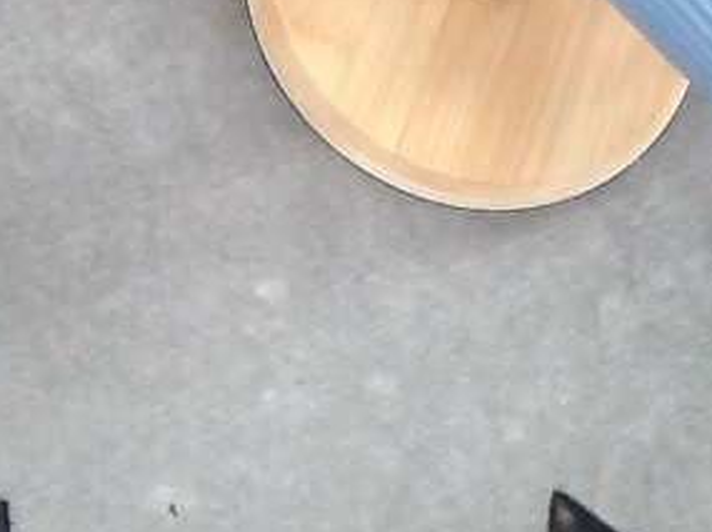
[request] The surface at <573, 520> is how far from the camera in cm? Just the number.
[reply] 12
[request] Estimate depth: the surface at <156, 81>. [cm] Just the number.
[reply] 35
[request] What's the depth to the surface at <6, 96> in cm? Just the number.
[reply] 33
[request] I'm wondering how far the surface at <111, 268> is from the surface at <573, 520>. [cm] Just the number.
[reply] 23
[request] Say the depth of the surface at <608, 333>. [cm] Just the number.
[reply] 37
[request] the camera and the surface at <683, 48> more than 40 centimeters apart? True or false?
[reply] false
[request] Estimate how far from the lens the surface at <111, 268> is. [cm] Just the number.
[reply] 33
